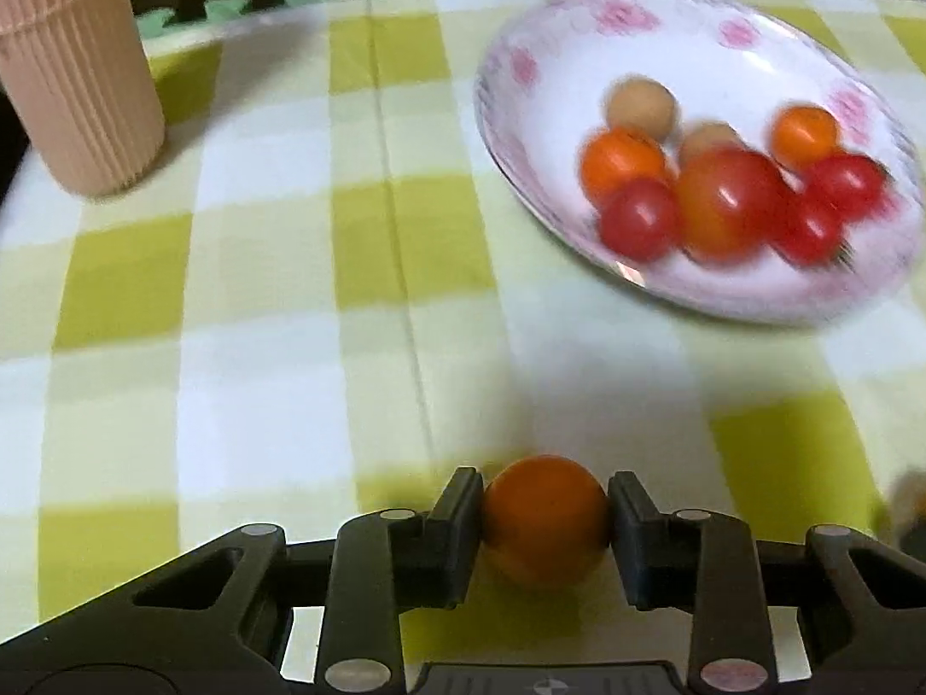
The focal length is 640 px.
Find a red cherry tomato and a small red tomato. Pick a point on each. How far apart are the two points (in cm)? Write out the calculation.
Red cherry tomato: pixel (733, 195), depth: about 19.2 cm
Small red tomato: pixel (638, 223), depth: about 18.9 cm
Difference across the image: about 3.3 cm
Depth difference = 19.2 - 18.9 = 0.3 cm
Total distance = sqrt(difference across the image^2 + depth difference^2) = sqrt(3.3^2 + 0.3^2) = 3.3 cm
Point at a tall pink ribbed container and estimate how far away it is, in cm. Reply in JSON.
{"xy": [93, 107], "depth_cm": 17.3}
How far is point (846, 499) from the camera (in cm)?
19.1
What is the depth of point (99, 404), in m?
0.171
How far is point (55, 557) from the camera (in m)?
0.143
